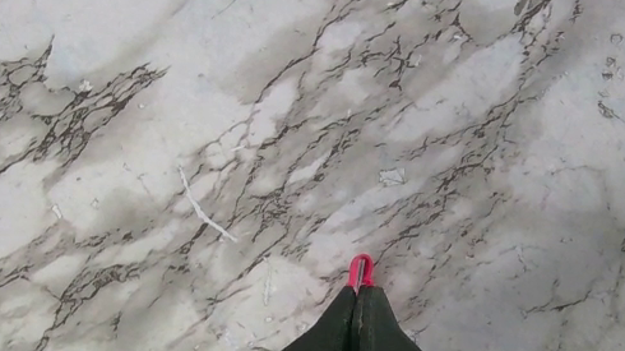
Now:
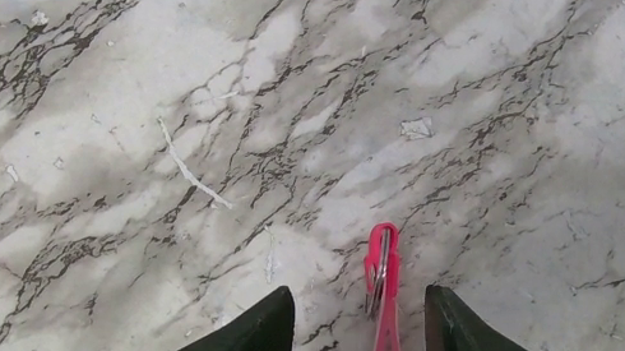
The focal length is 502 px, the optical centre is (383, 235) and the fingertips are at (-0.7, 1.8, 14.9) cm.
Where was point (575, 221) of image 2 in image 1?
[526, 255]
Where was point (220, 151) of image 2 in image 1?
[228, 194]
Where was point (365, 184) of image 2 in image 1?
[348, 222]
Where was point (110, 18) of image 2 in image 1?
[142, 86]
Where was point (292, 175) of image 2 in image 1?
[288, 215]
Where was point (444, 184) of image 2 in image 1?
[414, 223]
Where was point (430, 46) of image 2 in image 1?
[404, 109]
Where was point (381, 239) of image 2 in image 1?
[357, 268]
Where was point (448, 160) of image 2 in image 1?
[418, 203]
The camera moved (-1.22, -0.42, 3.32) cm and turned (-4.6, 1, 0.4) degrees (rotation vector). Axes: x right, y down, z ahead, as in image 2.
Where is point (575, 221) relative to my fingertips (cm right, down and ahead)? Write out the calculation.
Same point in image 1: (526, 255)
Lens distortion: small
Corrected for the turn = (526, 255) rotated by (4.6, -1, -0.4) degrees = (517, 214)
Shift in x = 517 − 575 = -58 px
Pixels from centre = 517 − 383 = 134 px
Depth = (focal length × move right − pixels from centre × move ahead) / shift = (502 × (-1.22) − 134 × 3.32) / (-58) = (-612.44 − 444.88) / (-58) = -1057.32 / (-58) = 18.2 cm
Right of the camera = (x − centre x) × depth / focal length = (575 − 383) × 18.2 / 502 = 7.0 cm
Down from the camera = (y − centre y) × depth / focal length = (221 − 235) × 18.2 / 502 = -0.5 cm
From the fingertips = (right, down, depth) − fingertips = (7.0, -0.5, 18.2) − (-0.7, 1.8, 14.9) = (7.7, -2.3, 3.3) cm
Would the fingertips close on that exact spot? no
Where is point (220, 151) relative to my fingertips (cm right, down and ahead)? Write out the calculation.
Same point in image 1: (228, 194)
Lens distortion: small
Corrected for the turn = (228, 194) rotated by (4.6, -1, -0.4) degrees = (216, 154)
Shift in x = 216 − 220 = -4 px, too small to triangulate
Estimated depth ≈ 18.0 cm
Right of the camera = (x − centre x) × depth / focal length = (220 − 383) × 18.0 / 502 = -5.8 cm
Down from the camera = (y − centre y) × depth / focal length = (151 − 235) × 18.0 / 502 = -3.0 cm
From the fingertips = (right, down, depth) − fingertips = (-5.8, -3.0, 18.0) − (-0.7, 1.8, 14.9) = (-5.1, -4.8, 3.1) cm
Would the fingertips close on that exact spot? no
